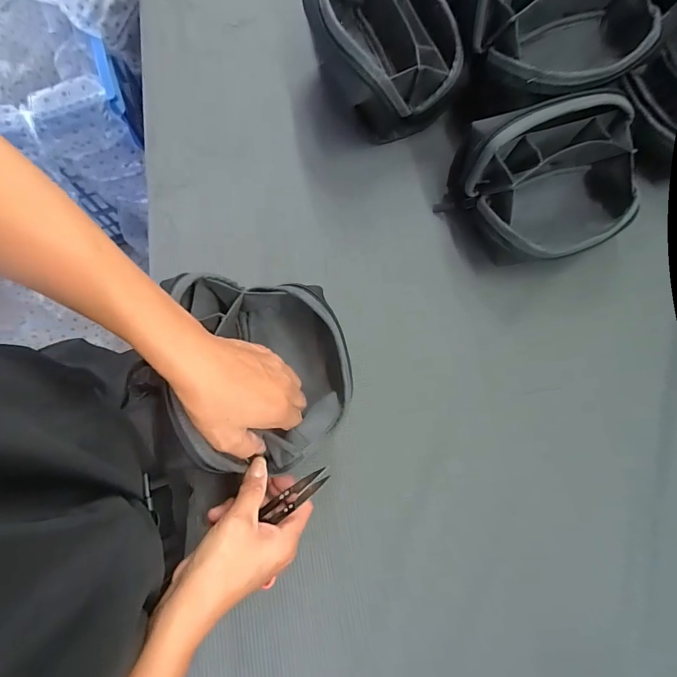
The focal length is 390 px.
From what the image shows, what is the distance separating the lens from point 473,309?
1.478 ft

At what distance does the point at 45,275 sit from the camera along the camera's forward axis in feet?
0.744

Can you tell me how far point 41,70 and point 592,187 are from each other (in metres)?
1.532

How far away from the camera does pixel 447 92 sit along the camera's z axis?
42.9 cm

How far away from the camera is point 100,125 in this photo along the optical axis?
92.9 centimetres

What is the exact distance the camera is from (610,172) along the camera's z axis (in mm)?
413

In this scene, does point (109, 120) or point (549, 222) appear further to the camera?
point (109, 120)

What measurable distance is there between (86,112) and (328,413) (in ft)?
3.301

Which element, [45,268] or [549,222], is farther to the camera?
[549,222]

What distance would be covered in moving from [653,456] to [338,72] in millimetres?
497

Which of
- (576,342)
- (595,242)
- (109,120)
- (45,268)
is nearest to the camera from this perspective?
(45,268)

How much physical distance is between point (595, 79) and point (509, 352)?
272 millimetres

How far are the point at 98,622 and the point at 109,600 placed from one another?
11 mm

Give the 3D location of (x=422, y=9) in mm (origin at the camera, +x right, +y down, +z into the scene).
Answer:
(92, -362, 434)

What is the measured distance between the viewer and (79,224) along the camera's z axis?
235 mm

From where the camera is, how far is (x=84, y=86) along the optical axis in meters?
0.888

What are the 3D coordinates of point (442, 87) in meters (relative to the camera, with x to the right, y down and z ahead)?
(0.111, -0.269, 0.423)

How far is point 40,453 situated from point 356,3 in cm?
54.1

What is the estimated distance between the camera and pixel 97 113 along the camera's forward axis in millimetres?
914

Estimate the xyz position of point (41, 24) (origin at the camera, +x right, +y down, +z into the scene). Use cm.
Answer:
(-87.5, -92.3, 115.8)

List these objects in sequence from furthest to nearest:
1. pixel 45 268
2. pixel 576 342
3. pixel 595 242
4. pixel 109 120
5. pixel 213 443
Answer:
pixel 109 120 → pixel 576 342 → pixel 595 242 → pixel 213 443 → pixel 45 268

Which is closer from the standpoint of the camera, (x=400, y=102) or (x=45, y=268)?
(x=45, y=268)

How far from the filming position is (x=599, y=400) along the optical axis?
0.415 metres
